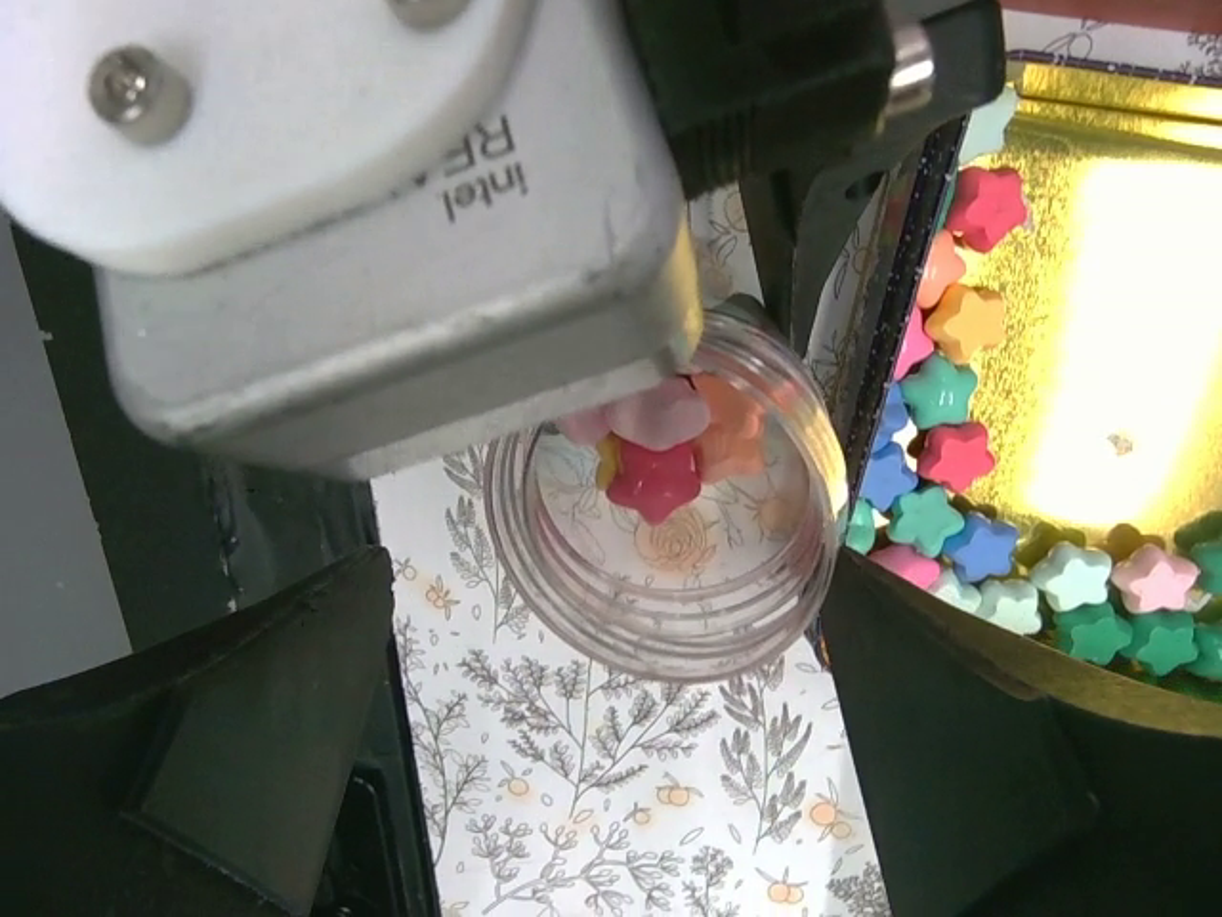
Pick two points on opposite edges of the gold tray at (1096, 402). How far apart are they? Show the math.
True size ≈ 14.8 cm
Opposite edges: (1093, 71), (1093, 541)
Size in pixels = 541 - 71 = 470 px
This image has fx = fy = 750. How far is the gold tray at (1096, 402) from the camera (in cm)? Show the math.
Distance = focal length * true size / size in pixels = 750 * 14.8 / 470 = 23.6 cm
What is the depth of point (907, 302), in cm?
19.0
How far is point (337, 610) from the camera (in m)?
0.119
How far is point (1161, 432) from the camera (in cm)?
24.1
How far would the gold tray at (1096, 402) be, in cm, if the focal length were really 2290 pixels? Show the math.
Distance = focal length * true size / size in pixels = 2290 * 14.8 / 470 = 72.1 cm
